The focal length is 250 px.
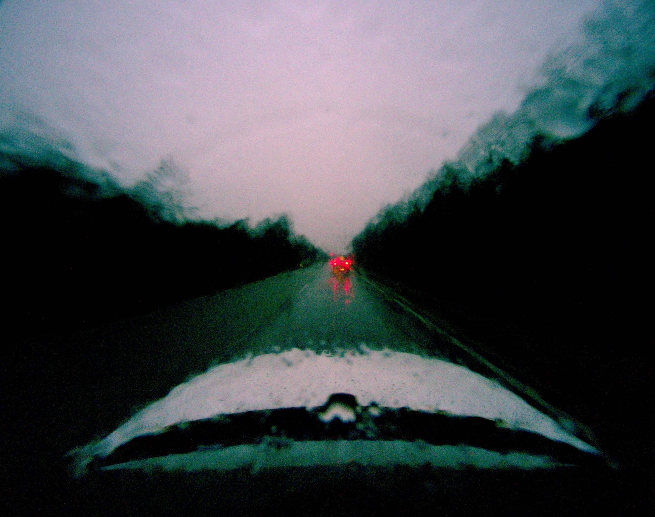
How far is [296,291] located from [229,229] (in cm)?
1641

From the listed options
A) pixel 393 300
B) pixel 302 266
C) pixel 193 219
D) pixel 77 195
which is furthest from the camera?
pixel 302 266

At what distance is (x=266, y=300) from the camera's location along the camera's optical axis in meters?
9.14

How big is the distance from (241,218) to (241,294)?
26.5 metres

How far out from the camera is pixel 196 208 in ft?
64.0

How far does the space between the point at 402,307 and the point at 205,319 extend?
566 centimetres

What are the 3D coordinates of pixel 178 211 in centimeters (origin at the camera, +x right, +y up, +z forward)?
(-1197, 349, 1903)

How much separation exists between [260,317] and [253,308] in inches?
47.2

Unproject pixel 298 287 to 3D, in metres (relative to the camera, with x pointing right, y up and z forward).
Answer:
(-1.76, -1.58, 12.72)

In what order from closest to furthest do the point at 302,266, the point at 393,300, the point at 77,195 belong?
the point at 393,300
the point at 77,195
the point at 302,266

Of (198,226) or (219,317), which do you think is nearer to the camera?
(219,317)

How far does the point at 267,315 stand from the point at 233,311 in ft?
4.52

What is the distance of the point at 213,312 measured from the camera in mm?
7177

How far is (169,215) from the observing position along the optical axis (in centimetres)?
1585

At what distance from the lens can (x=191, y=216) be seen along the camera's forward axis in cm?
2020

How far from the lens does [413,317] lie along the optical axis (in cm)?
654

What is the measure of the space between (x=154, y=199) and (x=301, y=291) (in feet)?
33.4

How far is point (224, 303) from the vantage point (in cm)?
889

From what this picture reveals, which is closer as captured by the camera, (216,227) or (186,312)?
(186,312)

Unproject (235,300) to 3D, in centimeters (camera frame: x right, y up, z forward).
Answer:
(-369, -163, 934)

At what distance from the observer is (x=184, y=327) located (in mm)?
5749

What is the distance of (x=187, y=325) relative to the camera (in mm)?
5846

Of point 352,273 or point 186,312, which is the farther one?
point 352,273
